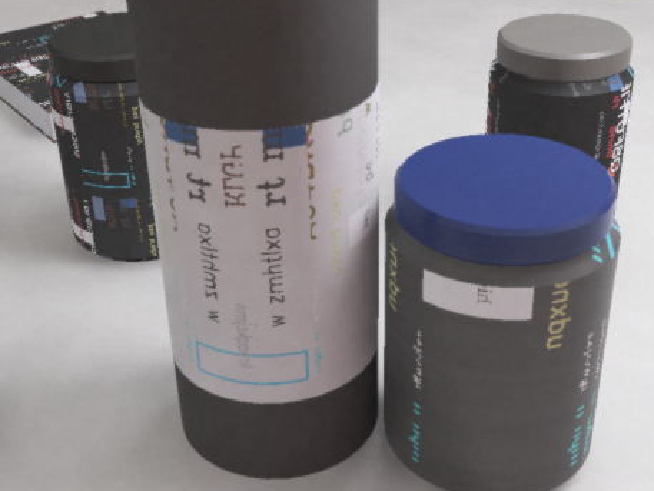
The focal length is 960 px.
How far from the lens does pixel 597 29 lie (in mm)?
501

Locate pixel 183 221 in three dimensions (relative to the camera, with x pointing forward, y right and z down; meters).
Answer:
(0.343, -0.051, -0.009)

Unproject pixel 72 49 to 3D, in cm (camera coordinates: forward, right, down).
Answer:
(48.9, -13.1, -10.1)

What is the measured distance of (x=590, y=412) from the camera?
0.375 m

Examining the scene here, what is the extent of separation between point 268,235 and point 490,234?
0.249 ft

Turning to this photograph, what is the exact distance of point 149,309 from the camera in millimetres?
501

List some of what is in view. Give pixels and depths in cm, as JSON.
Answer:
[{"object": "jar", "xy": [497, 311], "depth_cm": 33.0}]

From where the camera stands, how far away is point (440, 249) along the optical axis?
1.088ft

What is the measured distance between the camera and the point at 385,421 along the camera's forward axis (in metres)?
0.403

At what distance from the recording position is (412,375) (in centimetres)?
36.4

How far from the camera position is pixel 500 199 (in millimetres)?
336

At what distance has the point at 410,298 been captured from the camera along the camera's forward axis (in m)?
0.348
